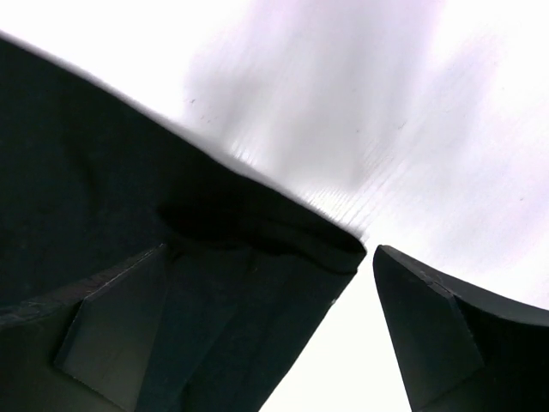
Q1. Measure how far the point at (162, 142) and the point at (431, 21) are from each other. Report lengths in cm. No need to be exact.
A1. 14

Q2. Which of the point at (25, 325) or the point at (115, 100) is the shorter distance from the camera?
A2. point at (25, 325)

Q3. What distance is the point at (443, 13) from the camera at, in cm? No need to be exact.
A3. 15

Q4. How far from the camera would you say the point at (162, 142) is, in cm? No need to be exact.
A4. 17

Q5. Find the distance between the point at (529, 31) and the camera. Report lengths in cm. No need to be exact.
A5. 15

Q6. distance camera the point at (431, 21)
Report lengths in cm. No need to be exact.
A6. 15

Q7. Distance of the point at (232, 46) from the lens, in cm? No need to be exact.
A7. 15

